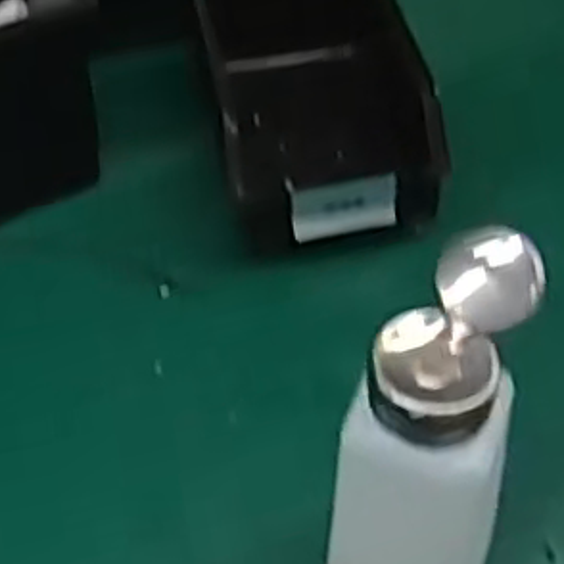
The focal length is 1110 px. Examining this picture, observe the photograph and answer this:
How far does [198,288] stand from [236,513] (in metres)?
0.117

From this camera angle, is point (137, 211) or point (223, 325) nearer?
point (223, 325)

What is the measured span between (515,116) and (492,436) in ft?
0.988

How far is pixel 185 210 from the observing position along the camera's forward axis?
0.562 meters

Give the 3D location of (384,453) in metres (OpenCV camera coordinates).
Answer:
(0.033, 0.055, 0.362)

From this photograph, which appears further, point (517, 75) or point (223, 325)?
point (517, 75)

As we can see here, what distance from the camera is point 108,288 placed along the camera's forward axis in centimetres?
52.5

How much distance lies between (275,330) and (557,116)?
8.51 inches

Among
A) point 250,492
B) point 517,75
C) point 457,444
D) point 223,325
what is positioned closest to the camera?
point 457,444

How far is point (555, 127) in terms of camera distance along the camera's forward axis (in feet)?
1.963

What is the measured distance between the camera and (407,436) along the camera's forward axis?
0.355m

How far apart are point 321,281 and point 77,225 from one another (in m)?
0.129

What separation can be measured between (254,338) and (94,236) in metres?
0.105

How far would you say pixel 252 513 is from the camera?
0.450 metres

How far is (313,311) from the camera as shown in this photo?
50.2 centimetres

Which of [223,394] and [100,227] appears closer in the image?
[223,394]

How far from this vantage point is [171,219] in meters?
0.555

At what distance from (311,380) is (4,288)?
0.511 ft

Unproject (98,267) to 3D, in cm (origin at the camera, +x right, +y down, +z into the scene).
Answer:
(-8.9, -0.7, 53.3)

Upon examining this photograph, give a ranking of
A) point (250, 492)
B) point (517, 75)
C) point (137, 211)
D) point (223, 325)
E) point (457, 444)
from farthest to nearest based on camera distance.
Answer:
point (517, 75) > point (137, 211) > point (223, 325) > point (250, 492) > point (457, 444)

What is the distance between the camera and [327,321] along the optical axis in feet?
1.625

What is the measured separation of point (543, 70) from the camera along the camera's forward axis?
62.8 cm

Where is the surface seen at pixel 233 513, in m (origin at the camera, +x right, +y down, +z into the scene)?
(-0.020, 0.092, 0.451)
